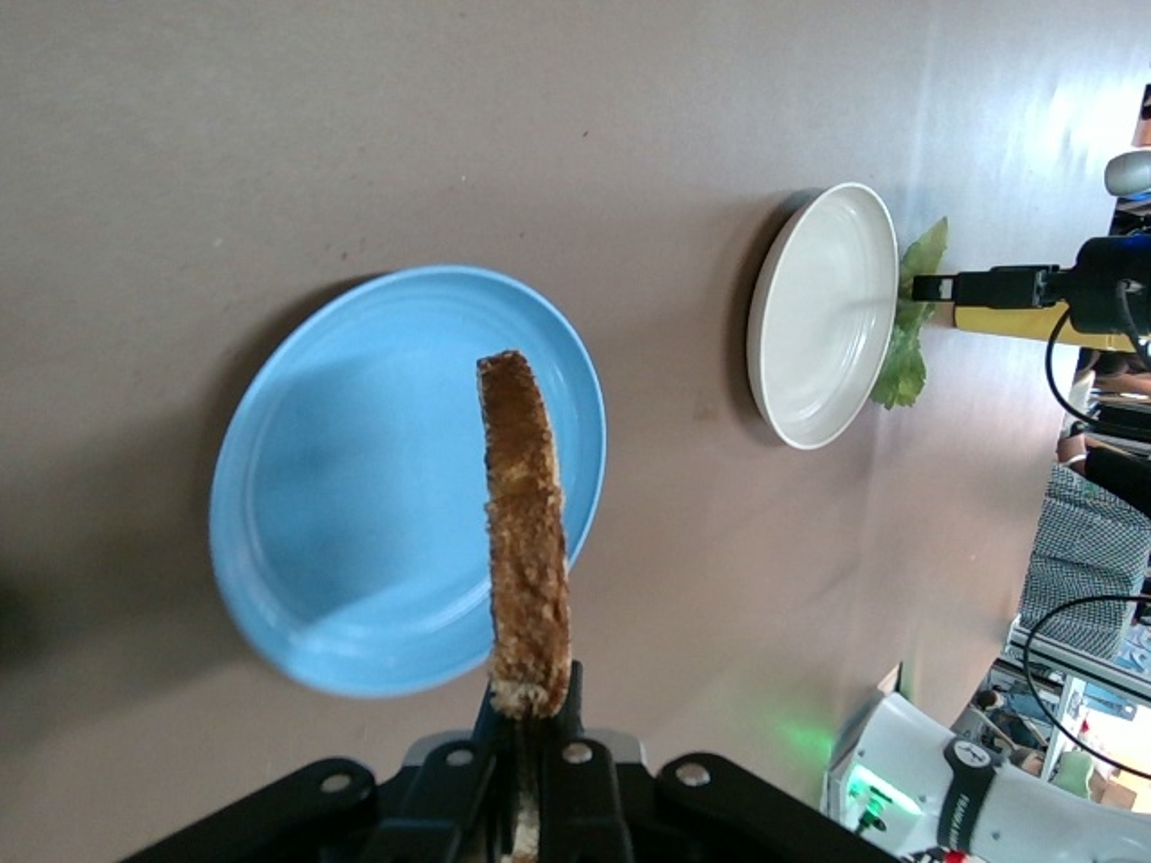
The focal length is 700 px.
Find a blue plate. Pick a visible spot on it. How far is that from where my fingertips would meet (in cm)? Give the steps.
Where the fingertips would meet: pixel (537, 702), depth ~ 16.4 cm
Blue plate: pixel (349, 489), depth ~ 31.1 cm
Ahead = object depth - fingertip depth = 31.1 - 16.4 = 14.7 cm
Right of the fingertips ~ -9.3 cm
Down from the fingertips ~ -4.0 cm
Total distance = sqrt(ahead**2 + right**2 + down**2) = sqrt(14.7**2 + (-9.3)**2 + (-4.0)**2) = 17.8 cm
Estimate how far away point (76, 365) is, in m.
0.235
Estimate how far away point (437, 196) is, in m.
0.311
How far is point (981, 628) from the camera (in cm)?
122.6
